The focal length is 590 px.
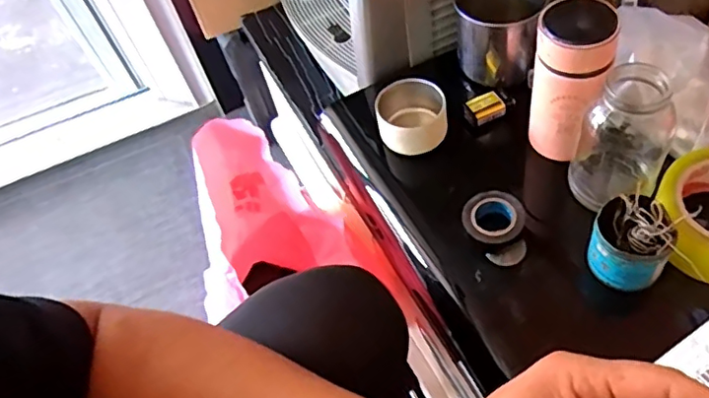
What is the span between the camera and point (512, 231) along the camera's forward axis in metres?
0.477

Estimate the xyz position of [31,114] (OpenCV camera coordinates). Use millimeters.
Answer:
(-628, -168, 1233)

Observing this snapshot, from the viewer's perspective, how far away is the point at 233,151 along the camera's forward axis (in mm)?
757

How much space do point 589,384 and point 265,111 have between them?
0.877 metres

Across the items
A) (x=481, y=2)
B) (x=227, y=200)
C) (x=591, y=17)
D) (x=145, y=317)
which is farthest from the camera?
(x=227, y=200)

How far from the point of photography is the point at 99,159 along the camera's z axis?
4.016 feet

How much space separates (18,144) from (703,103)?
120.9 cm

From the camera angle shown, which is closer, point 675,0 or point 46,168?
point 675,0

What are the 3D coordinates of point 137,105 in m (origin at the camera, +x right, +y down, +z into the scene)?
(-0.424, -0.187, 1.216)

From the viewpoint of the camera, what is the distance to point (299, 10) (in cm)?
75.6

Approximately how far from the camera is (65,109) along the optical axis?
1.230 metres

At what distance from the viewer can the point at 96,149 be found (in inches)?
49.02

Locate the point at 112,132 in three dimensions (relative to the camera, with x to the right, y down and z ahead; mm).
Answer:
(-479, -136, 1241)

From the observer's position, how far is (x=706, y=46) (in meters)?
0.479

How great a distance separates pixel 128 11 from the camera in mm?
1078

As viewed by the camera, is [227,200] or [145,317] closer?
[145,317]

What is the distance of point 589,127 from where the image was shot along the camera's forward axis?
44.3 centimetres

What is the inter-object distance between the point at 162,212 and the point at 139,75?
0.275 metres

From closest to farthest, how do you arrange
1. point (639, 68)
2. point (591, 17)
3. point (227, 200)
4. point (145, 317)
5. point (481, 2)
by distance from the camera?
point (145, 317)
point (639, 68)
point (591, 17)
point (481, 2)
point (227, 200)

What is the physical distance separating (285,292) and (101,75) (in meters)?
0.975

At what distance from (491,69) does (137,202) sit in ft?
2.562

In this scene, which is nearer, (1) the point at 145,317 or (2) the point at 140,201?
(1) the point at 145,317

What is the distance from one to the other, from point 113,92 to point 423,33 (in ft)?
2.660
